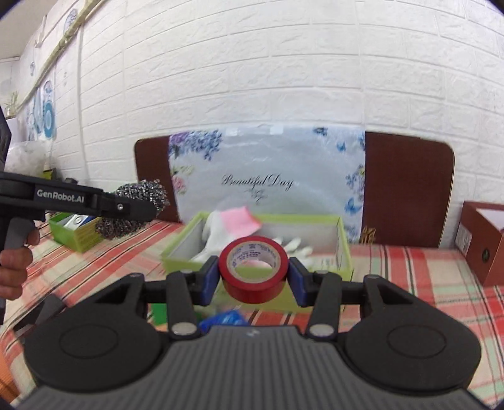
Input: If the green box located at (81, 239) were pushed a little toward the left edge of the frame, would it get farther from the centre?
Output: yes
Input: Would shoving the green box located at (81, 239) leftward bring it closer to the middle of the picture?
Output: no
